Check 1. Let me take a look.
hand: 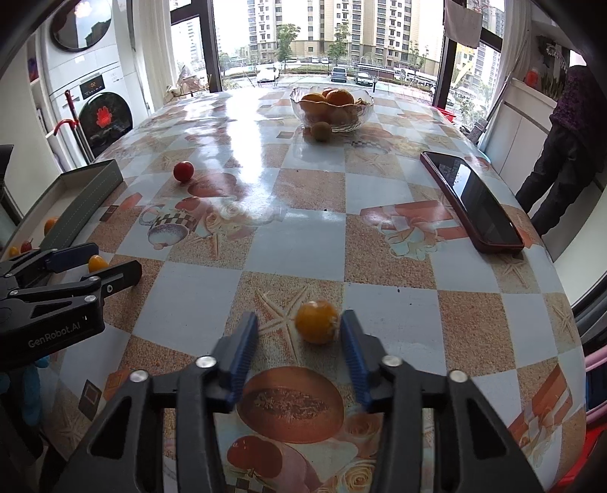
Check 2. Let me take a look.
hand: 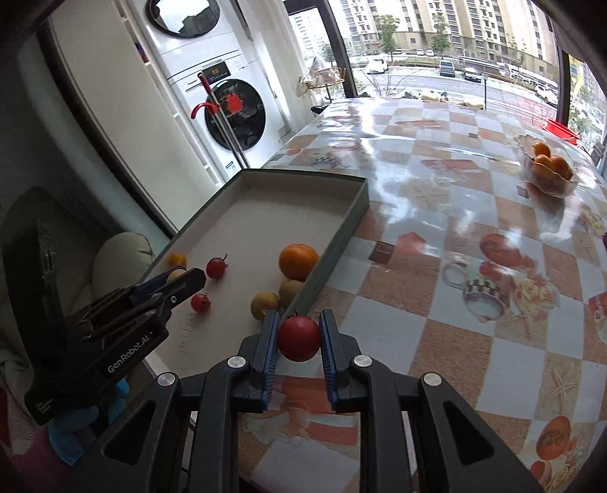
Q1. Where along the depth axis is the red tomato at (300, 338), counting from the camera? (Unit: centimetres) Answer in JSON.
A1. {"result_cm": 10.1}

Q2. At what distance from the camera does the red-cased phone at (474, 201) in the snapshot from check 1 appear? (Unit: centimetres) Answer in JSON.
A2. {"result_cm": 18.5}

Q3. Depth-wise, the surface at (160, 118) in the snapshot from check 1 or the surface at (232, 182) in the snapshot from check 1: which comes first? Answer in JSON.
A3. {"result": "surface at (232, 182) in the snapshot from check 1"}

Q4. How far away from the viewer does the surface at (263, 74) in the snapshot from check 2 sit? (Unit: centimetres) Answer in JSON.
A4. {"result_cm": 144.8}

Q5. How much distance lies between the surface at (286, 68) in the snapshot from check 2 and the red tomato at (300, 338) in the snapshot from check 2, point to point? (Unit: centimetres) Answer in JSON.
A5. {"result_cm": 182.4}

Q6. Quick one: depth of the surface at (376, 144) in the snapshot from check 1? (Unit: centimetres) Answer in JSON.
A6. {"result_cm": 26.8}

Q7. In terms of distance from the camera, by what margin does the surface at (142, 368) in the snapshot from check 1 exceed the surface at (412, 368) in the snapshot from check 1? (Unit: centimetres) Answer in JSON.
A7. {"result_cm": 3.7}

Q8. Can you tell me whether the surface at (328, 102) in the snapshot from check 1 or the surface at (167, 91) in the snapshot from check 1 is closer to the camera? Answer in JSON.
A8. {"result": "surface at (328, 102) in the snapshot from check 1"}

